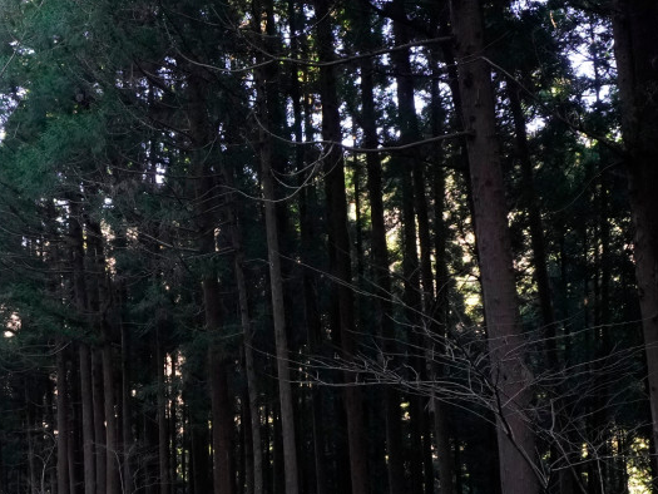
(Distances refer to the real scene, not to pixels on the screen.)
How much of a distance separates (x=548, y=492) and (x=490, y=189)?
3.41 metres

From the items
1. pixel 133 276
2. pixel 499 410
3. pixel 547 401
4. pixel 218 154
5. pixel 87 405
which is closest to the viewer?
pixel 499 410

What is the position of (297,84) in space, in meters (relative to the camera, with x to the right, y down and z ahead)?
(-0.51, -2.52, 14.49)

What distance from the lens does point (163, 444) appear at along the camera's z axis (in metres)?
20.7

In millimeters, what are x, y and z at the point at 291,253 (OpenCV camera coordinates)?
(-639, 113, 15270)

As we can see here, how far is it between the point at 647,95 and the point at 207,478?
1980 centimetres

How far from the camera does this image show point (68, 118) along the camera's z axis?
15.4 m

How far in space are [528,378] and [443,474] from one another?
6914 mm

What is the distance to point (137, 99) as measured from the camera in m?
14.0

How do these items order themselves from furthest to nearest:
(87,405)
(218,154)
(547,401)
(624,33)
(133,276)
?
(87,405) → (133,276) → (218,154) → (624,33) → (547,401)

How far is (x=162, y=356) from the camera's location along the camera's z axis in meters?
20.2

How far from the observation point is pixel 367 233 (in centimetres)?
1922

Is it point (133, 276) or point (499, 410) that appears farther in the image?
point (133, 276)

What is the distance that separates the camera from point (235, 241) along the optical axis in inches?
563

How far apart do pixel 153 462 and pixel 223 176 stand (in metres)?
12.6

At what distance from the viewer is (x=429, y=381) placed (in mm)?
5996

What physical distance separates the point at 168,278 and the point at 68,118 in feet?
11.0

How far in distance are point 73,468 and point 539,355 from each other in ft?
59.7

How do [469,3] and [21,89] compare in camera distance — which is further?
[21,89]

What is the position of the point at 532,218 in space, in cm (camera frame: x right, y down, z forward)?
(281, -40, 1372)

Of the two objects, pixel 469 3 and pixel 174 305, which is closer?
pixel 469 3

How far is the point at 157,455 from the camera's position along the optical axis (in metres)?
24.3

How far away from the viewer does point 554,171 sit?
13918mm
